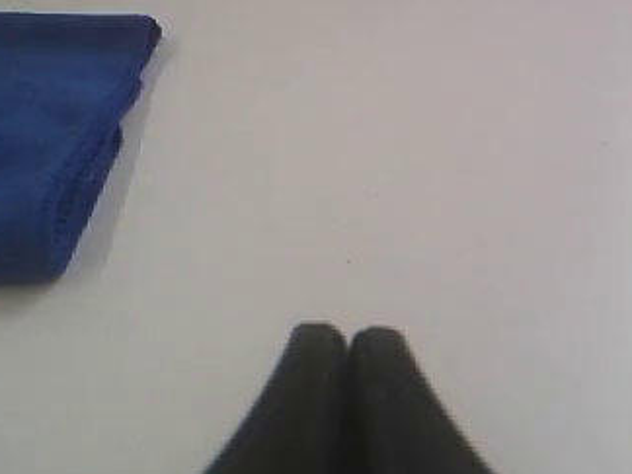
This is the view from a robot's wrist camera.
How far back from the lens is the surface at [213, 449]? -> 11.9 inches.
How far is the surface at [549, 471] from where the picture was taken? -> 11.6 inches.
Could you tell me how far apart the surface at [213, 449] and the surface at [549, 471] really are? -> 4.0 inches.
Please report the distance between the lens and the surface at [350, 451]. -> 3.8 inches.
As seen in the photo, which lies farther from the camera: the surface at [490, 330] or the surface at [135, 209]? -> The surface at [135, 209].
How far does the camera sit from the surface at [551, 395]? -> 12.4 inches.
